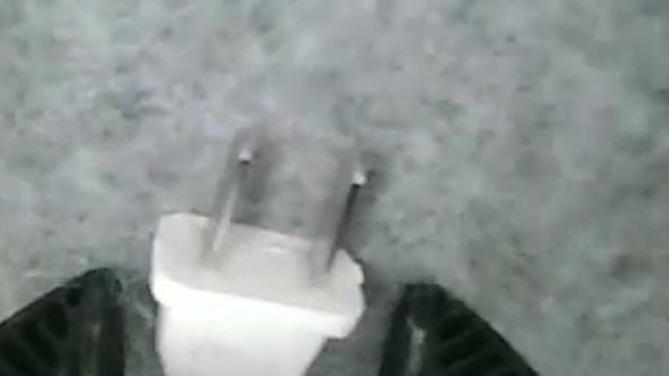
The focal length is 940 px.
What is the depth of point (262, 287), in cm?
10.8
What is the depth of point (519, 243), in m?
0.113
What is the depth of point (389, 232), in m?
0.113
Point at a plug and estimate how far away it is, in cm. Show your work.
Location: (251, 297)
Opposite edges: (160, 316), (356, 322)
Size in pixels = √((356 − 160)² + (322 − 316)²) = 196 px
True size ≈ 2.3 cm
Distance from the camera = focal length × true size / size in pixels = 940 × 2.3 / 196 = 11.0 cm
